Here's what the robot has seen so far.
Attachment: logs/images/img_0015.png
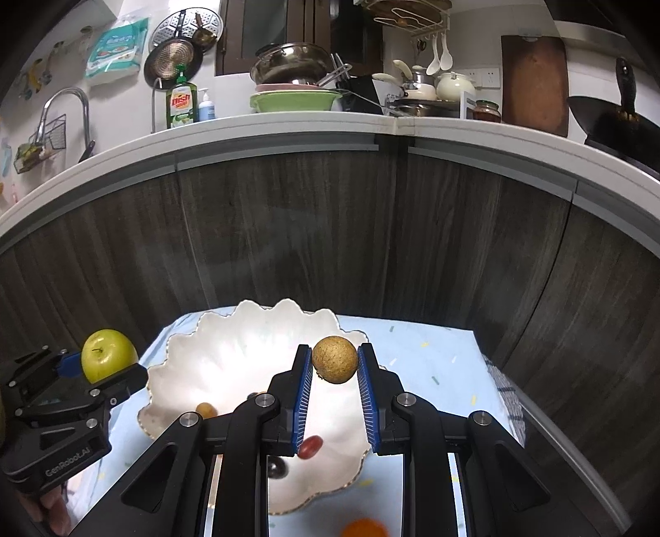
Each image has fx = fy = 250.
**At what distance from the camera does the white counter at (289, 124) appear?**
36.4 centimeters

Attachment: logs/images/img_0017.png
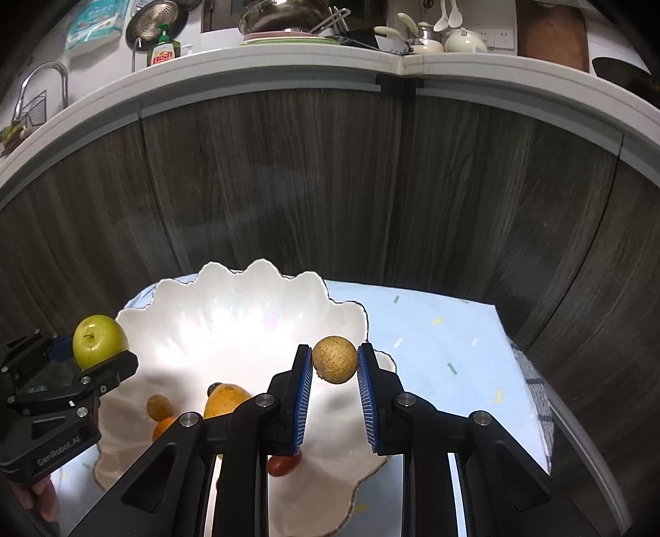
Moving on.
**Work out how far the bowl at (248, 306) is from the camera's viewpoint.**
27.1 centimeters

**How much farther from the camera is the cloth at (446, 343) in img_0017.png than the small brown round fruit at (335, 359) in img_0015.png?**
16.0 centimeters

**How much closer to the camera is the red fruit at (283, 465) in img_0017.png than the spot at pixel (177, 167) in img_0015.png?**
17.6 centimeters

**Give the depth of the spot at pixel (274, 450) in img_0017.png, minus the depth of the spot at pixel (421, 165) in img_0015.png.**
-37.5 centimeters

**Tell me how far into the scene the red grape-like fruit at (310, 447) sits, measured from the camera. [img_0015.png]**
22.6 centimeters

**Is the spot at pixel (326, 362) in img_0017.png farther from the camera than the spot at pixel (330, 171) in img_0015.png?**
nope

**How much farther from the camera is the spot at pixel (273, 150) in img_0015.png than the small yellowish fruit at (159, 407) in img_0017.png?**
22.0 centimeters

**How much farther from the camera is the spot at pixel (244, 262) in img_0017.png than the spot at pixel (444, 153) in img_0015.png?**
7.7 centimeters

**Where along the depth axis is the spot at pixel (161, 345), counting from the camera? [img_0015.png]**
35.3 centimeters

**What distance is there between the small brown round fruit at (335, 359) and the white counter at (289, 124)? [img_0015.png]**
40.3 centimeters

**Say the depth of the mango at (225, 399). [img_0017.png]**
17.7 centimeters

